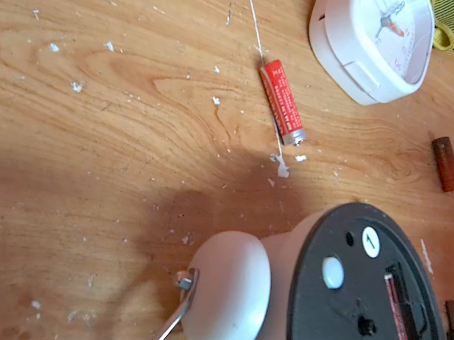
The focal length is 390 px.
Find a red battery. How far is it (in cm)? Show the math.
Location: (275, 84)
Opposite edges: (269, 63), (296, 144)
Size in the image = sqrt((296 - 269)**2 + (144 - 63)**2) = 85 px
Real size ~ 4.8 cm
Distance = focal length * real size / size in the image = 390 * 4.8 / 85 = 22.0 cm
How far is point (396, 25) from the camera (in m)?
0.288
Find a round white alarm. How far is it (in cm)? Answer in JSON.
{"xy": [371, 25], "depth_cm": 26.9}
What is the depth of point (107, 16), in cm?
18.3
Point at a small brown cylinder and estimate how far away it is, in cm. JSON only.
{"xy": [443, 149], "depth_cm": 35.8}
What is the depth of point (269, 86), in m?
0.233
